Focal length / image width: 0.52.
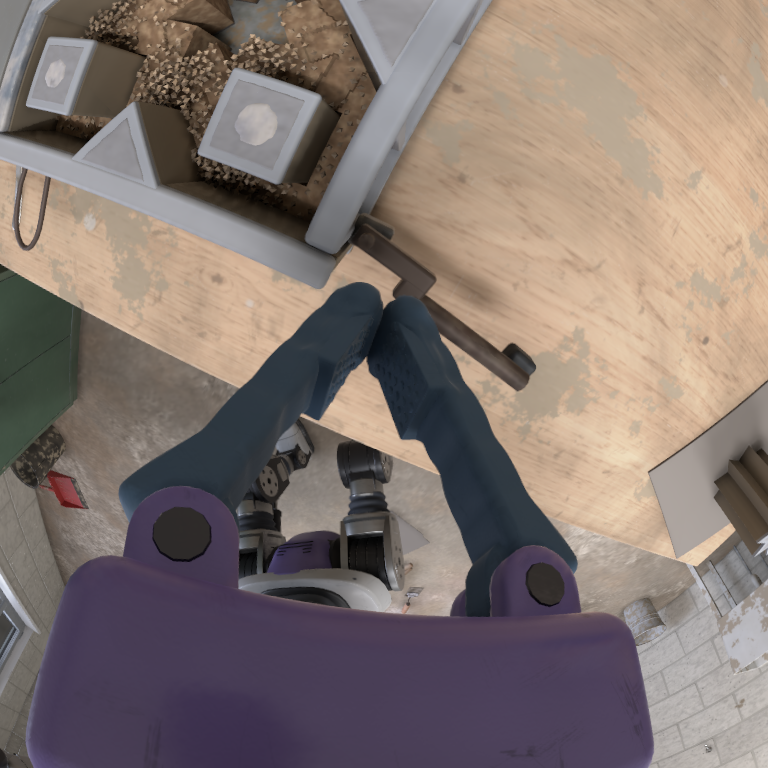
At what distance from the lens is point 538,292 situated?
257 millimetres

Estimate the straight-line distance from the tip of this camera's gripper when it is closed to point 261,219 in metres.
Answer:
0.074

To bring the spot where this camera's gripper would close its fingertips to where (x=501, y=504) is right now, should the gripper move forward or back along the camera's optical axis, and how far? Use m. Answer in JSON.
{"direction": "back", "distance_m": 0.054}

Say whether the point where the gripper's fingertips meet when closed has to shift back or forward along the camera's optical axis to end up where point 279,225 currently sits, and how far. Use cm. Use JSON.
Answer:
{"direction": "forward", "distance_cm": 2.6}

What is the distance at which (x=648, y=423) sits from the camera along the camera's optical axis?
0.998 feet

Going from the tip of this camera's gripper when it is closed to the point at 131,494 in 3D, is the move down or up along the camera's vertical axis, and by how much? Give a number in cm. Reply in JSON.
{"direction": "down", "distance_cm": 3.9}

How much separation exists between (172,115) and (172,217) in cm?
6.4

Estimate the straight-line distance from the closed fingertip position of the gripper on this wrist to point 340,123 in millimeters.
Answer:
110

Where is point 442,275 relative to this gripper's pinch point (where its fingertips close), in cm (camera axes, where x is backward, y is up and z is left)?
(-12.1, 5.1, -4.2)

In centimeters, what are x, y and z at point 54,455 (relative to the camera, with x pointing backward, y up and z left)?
(-145.3, -35.0, 161.4)

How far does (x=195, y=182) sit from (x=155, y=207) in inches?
1.43

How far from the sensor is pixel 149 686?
0.027m

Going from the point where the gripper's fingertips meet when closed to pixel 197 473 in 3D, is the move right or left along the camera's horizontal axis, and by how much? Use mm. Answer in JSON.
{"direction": "left", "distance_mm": 29}

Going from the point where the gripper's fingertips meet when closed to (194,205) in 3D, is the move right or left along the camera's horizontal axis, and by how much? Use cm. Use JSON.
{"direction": "left", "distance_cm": 7.6}

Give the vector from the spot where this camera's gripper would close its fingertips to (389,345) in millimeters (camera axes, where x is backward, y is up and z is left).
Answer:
(12, -9, -5)

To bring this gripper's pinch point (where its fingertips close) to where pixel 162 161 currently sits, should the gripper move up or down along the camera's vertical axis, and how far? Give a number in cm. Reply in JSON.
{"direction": "up", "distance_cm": 7.9}

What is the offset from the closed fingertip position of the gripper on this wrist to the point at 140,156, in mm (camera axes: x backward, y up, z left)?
(5, 77, 102)

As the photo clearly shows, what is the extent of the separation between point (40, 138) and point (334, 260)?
193 mm

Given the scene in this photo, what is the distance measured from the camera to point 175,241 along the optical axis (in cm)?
24.8

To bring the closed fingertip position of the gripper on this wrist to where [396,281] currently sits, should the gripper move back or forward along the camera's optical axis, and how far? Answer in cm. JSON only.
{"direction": "forward", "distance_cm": 12.5}
